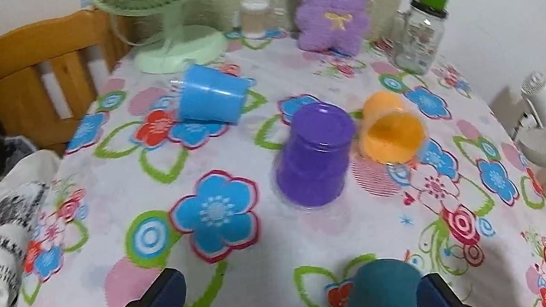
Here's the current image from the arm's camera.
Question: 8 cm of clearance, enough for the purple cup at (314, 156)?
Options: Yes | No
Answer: Yes

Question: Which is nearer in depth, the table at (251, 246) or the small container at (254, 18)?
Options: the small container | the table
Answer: the table

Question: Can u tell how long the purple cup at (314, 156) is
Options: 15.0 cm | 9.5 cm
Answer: 9.5 cm

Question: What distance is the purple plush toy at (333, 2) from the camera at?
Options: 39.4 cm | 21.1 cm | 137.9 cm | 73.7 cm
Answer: 39.4 cm

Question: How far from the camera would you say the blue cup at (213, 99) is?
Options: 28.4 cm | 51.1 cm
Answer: 28.4 cm

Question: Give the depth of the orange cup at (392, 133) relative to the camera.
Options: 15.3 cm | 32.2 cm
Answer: 32.2 cm

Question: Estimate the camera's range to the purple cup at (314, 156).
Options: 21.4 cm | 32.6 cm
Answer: 21.4 cm

